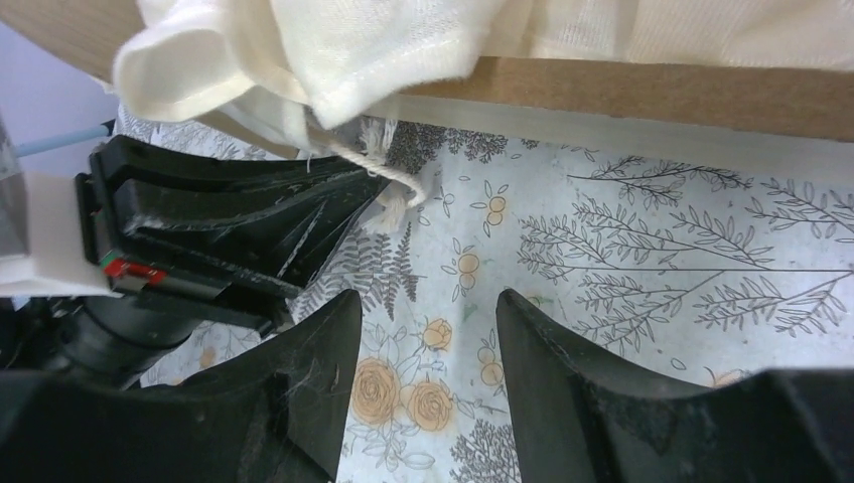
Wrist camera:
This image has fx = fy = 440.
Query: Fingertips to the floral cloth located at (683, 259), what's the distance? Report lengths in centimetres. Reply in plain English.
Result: The floral cloth sits 12.0 centimetres from the gripper's fingertips.
